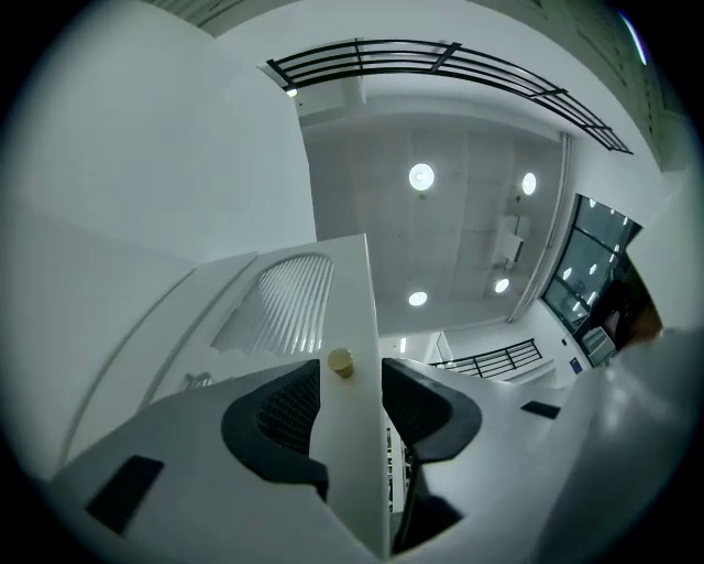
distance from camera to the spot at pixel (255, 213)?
About 0.837 m
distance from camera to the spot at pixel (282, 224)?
About 1.153 m
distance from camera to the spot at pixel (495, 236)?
About 4.643 m
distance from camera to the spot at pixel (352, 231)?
About 5.338 m
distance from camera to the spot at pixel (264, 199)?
About 0.921 m
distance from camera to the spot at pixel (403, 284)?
About 6.248 m
